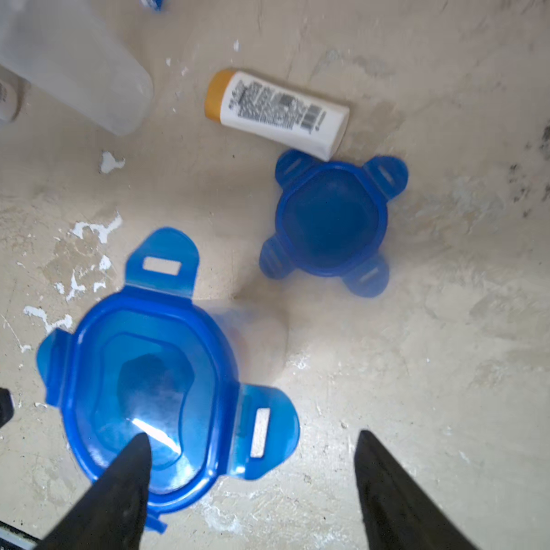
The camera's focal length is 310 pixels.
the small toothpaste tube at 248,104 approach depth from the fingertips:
22 cm
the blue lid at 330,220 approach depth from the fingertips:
17 cm
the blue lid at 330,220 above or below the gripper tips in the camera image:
Above
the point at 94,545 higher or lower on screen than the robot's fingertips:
Lower
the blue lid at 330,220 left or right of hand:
Right
